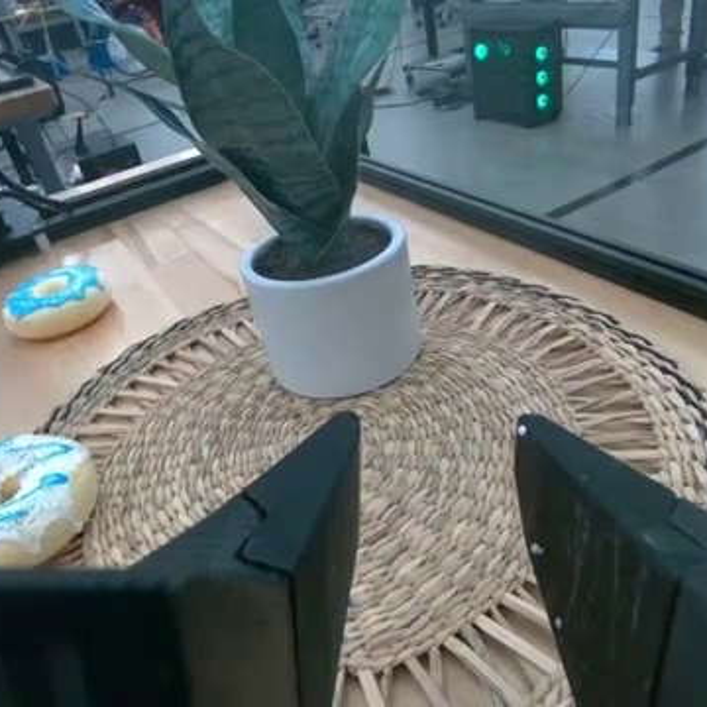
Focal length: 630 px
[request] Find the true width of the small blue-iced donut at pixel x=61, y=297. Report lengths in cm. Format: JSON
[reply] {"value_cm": 7.8}
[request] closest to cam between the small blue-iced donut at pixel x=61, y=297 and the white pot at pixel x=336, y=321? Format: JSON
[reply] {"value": "white pot"}
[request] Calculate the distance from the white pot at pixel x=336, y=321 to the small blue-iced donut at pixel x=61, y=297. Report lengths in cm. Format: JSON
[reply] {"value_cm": 27.6}
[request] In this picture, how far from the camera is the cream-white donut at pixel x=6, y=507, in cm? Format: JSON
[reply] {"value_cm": 29.1}
